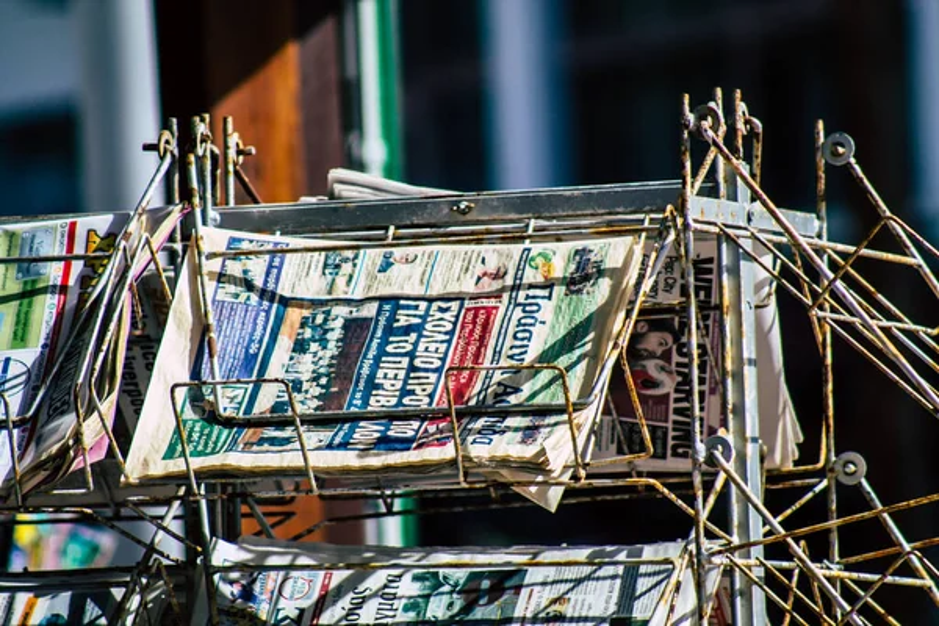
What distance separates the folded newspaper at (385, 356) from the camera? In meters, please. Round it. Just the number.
1.7

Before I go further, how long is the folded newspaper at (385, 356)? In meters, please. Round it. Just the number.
0.4

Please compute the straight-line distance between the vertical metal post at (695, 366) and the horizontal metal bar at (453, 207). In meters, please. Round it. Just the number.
0.3

